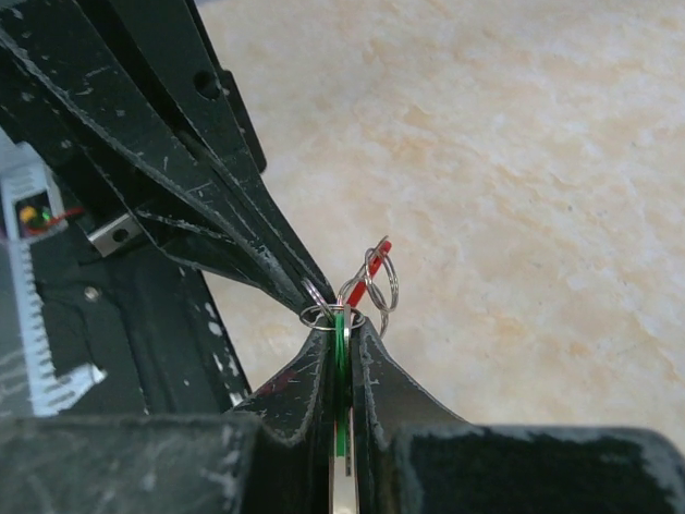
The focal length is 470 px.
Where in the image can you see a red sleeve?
(372, 271)

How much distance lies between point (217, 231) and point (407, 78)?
39.0 cm

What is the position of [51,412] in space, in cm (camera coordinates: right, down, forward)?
(-18.9, 10.1, 31.0)

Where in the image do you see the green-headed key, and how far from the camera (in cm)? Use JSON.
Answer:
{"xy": [340, 343], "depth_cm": 11.9}

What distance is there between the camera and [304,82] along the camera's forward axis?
0.502 metres

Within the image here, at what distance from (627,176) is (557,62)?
17.1 centimetres

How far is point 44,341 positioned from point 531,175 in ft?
1.340

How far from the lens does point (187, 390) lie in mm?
316

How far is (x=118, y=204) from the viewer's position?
190mm

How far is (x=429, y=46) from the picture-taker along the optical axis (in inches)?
20.83

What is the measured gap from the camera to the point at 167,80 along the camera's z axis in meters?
0.145

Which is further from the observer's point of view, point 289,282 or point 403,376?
point 289,282

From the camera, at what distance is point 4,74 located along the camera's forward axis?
0.137 meters

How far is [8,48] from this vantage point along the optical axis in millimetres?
126

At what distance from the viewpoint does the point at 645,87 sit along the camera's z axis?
472 mm

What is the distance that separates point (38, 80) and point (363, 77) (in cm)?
40.4

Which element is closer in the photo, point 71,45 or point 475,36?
point 71,45

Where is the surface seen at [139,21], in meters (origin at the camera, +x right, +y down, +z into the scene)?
(-0.059, -0.068, 0.138)

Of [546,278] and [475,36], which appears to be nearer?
[546,278]
